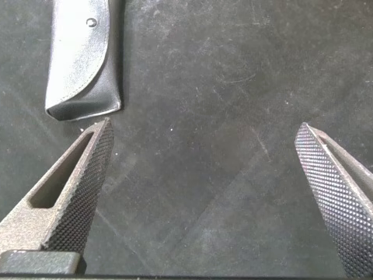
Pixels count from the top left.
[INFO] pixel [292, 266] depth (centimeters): 20.3
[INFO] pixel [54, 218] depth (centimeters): 8.0
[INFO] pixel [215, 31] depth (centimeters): 24.6
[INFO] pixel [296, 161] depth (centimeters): 21.5
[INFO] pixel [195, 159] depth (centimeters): 23.4
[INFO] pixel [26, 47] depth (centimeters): 29.8
